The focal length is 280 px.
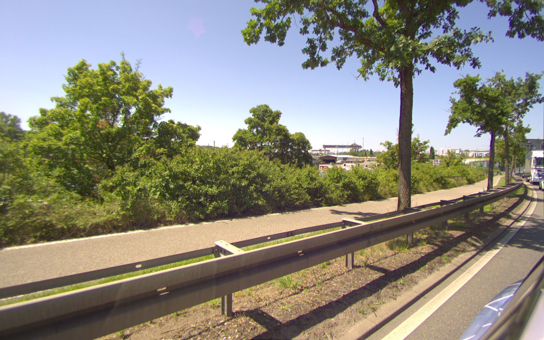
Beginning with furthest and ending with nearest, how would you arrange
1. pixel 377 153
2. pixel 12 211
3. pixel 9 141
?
pixel 377 153 > pixel 9 141 > pixel 12 211

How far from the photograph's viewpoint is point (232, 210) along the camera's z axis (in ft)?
22.6

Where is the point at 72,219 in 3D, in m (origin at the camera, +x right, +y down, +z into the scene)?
(-3.37, 0.88, 4.84)

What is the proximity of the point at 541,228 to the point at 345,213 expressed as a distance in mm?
4919

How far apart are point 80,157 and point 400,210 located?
8610 mm

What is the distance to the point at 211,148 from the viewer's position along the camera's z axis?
770 centimetres

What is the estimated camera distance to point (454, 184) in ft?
67.9

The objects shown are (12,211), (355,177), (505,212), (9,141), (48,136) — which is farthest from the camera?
(355,177)

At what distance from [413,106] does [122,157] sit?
7.37 metres

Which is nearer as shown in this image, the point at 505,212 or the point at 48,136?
the point at 48,136

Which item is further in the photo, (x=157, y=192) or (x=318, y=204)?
(x=318, y=204)

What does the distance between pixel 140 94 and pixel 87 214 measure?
354cm

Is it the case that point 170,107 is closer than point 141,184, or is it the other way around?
point 141,184

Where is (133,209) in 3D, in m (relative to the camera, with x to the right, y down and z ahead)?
(-2.67, 0.82, 5.58)

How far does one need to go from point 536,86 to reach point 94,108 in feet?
97.8

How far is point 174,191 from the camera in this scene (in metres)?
6.14

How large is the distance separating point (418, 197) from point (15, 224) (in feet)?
45.0

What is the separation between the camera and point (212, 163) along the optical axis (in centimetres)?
697

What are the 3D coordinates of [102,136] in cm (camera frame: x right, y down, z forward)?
(-482, -84, 820)

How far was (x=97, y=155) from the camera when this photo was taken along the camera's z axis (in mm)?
8262

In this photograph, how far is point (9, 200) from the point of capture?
4801mm

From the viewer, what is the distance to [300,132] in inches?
678

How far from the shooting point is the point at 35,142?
6262 mm
